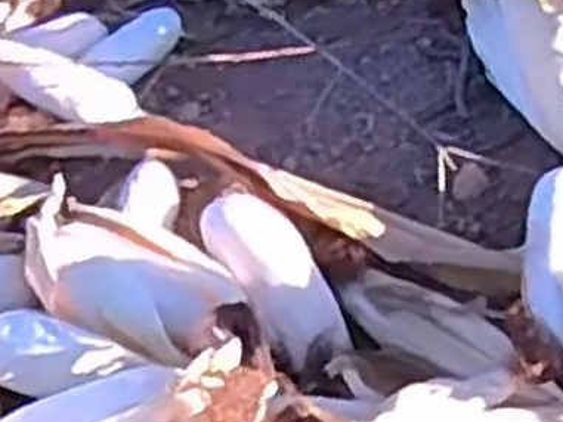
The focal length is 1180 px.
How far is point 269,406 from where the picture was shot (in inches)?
31.45

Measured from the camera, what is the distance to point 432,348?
85.3 cm

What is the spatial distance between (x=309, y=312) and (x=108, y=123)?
28.7cm

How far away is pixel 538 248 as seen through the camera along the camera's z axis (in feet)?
2.79

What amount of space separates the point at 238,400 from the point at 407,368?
0.15 meters

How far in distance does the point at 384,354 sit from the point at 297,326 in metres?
0.07

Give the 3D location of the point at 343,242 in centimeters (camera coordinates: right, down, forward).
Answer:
(5.0, 2.5, 93.7)

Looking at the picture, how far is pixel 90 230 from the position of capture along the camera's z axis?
94.4 centimetres

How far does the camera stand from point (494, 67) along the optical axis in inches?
39.72

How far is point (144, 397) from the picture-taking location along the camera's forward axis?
795 millimetres

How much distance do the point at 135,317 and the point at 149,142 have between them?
23.5cm

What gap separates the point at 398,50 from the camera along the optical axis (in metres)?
1.14

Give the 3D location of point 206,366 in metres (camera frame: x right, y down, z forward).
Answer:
(-0.048, 0.101, 0.795)

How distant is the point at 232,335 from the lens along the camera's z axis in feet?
2.66

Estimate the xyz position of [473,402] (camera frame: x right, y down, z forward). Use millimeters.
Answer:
(127, 126, 780)

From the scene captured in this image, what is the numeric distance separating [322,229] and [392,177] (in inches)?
3.50

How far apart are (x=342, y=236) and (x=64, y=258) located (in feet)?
0.69

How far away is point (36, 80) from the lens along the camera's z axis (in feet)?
3.63
